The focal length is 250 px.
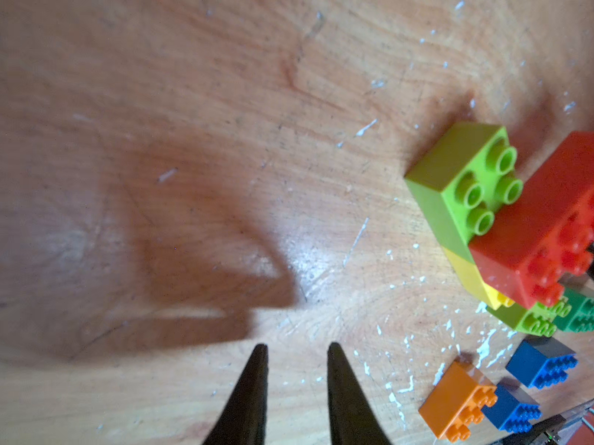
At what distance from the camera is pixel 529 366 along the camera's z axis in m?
0.221

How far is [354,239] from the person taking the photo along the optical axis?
10.7cm

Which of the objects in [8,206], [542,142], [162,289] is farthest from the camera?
[542,142]

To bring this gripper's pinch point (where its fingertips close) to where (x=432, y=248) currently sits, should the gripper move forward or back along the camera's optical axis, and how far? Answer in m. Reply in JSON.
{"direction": "forward", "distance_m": 0.033}

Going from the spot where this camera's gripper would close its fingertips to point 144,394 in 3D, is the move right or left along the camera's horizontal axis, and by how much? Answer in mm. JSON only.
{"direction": "left", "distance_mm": 58}

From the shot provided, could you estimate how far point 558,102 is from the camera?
0.414 ft

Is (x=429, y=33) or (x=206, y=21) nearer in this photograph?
(x=206, y=21)

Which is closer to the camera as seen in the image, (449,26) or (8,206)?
(8,206)

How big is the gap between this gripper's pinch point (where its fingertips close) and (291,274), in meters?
0.029

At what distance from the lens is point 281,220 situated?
9.0 cm

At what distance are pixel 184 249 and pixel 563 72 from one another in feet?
0.610

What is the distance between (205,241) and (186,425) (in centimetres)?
8.4

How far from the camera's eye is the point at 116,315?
3.15 inches

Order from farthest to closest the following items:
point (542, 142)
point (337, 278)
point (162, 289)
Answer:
point (542, 142), point (337, 278), point (162, 289)

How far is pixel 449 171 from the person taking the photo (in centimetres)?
9.2

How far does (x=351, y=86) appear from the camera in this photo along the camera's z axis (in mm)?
81

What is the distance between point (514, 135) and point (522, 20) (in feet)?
0.153

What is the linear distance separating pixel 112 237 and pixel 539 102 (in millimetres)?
187

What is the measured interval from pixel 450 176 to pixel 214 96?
8.3 centimetres

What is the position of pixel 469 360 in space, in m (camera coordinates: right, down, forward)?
(0.136, 0.102, 0.199)

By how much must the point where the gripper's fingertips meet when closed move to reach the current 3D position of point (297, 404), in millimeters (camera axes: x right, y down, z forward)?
(0, 42, 39)

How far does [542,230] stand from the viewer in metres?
0.093

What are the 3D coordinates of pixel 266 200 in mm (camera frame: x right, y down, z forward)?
(-11, -7, 85)

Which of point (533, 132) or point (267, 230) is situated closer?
point (267, 230)

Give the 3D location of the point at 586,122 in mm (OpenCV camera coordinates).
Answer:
(168, -54, 143)

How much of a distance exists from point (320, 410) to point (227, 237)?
120 millimetres

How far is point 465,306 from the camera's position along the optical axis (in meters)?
0.165
